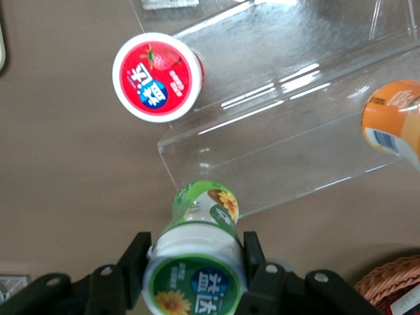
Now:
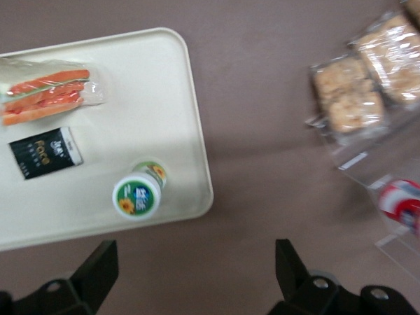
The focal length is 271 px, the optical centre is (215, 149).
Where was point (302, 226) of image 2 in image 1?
[116, 122]
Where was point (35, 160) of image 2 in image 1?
out of view
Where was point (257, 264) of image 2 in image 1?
[62, 158]
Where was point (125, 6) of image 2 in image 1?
out of view
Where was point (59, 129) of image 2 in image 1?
out of view
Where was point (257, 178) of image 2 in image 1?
[65, 48]
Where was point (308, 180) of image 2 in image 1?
hidden
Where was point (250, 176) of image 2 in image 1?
[56, 43]
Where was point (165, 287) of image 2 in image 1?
out of view
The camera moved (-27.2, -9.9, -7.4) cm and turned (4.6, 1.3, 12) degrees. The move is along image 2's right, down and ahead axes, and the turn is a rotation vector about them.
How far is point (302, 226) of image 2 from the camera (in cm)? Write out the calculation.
In image 1: (116, 122)
Lens distortion: small
Corrected for the turn = (116, 122) rotated by (-4.6, -1.3, -12) degrees = (108, 165)
Parallax in x = 108 - 302 = -194 px
Pixels from centre = 108 - 215 = -107 px
Depth = (focal length * move right - pixels from centre * move ahead) / parallax = (271 * (-27.2) - (-107) * (-7.4)) / (-194) = (-7371.2 - 791.8) / (-194) = -8163 / (-194) = 42.1 cm
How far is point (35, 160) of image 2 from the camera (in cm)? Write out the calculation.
In image 1: out of view, so can't triangulate
Depth by eye: about 35.0 cm
